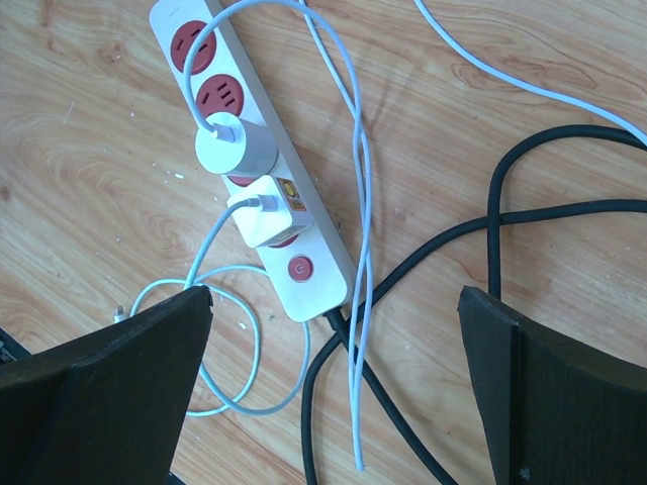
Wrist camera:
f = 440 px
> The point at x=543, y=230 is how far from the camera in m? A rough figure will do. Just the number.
0.25
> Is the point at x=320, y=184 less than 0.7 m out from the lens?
Yes.
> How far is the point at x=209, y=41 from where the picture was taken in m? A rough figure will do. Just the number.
0.29
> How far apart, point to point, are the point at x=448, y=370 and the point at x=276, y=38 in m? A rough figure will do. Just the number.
0.25
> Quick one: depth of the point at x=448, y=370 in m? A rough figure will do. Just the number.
0.27
